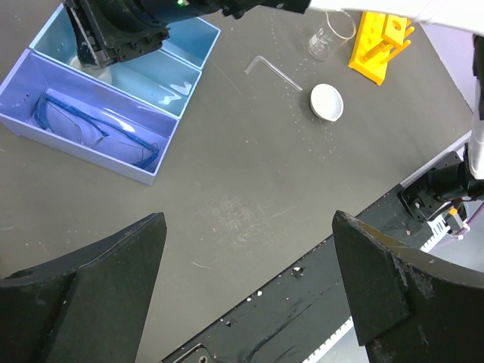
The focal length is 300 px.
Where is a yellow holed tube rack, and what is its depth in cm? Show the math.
Pixel: (373, 30)
Edges: (355, 41), (398, 53)
Size in pixels = √((398 − 355)² + (53 − 41)²) = 45 px
Real size ≈ 8.4 cm
Depth = focal length × real size ÷ size in pixels = 300 × 8.4 ÷ 45 = 56.0 cm
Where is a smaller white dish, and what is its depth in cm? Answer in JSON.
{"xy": [327, 100], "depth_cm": 50.7}
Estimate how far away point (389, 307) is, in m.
0.09
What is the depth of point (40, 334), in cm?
6.3
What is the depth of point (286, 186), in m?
0.46
